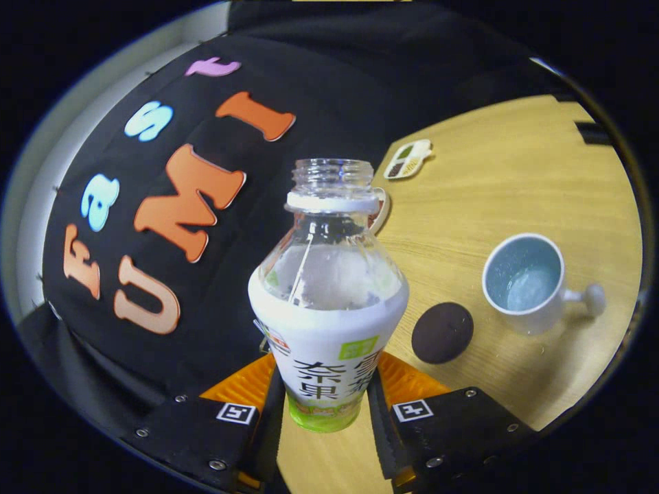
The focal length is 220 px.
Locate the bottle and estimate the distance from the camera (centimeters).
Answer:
(328, 302), 7.0 centimeters

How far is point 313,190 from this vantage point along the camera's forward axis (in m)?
0.075

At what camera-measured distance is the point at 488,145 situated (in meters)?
0.410

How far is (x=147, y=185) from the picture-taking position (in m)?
0.555

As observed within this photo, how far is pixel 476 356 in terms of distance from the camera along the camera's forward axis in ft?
0.742

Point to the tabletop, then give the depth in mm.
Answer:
(497, 184), 348 mm

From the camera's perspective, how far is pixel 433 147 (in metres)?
0.621

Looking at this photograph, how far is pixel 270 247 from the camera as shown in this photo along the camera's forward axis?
71.0cm

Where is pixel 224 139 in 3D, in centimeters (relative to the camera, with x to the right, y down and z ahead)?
(-36.1, -43.3, 63.7)

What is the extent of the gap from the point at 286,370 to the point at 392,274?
2.78 inches

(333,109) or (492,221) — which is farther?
(333,109)

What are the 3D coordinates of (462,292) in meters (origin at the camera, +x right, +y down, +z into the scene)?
(0.216, 0.082, 0.313)

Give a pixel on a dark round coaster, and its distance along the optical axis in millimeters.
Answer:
[441,333], 298 millimeters

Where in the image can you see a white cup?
(526, 283)

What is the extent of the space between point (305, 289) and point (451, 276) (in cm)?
35.6

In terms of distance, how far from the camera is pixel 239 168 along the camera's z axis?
2.178ft

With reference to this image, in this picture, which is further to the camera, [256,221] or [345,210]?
[256,221]

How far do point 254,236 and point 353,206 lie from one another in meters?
0.666

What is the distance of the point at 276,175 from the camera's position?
0.707 meters

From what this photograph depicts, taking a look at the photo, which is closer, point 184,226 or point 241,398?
point 241,398

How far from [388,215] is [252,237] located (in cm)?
42.6
